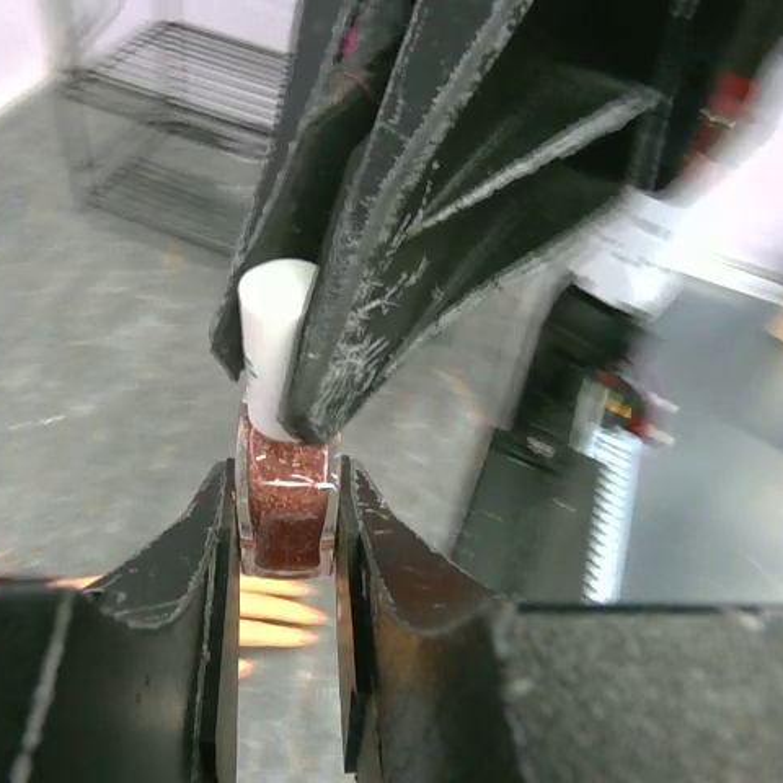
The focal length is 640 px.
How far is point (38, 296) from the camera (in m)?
0.638
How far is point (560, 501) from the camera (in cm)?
55.2
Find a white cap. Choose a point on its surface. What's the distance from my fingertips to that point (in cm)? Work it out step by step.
Where the fingertips would meet: at (294, 473), depth ≈ 14.9 cm
White cap: at (276, 286), depth ≈ 10.4 cm
Forward = object depth − fingertip depth = 10.4 − 14.9 = -4.5 cm
Right of the fingertips ≈ -0.2 cm
Down from the fingertips ≈ -3.6 cm
Total distance = √(forward² + right² + down²) = √((-4.5)² + (-0.2)² + (-3.6)²) = 5.8 cm
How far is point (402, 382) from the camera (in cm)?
61.7
